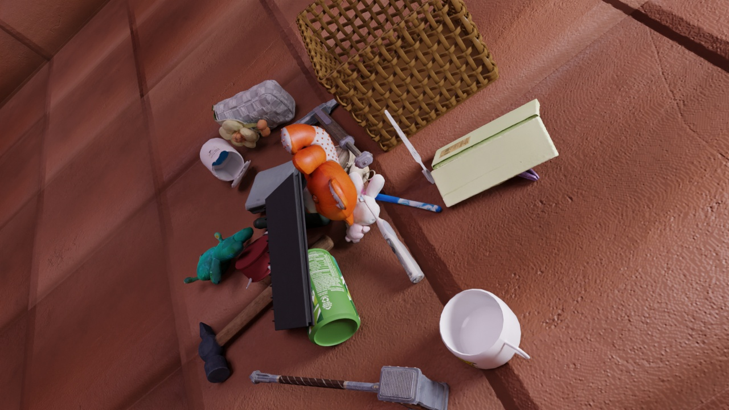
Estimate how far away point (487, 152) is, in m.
0.783
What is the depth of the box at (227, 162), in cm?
117.7
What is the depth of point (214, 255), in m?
0.988
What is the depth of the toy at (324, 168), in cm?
87.7
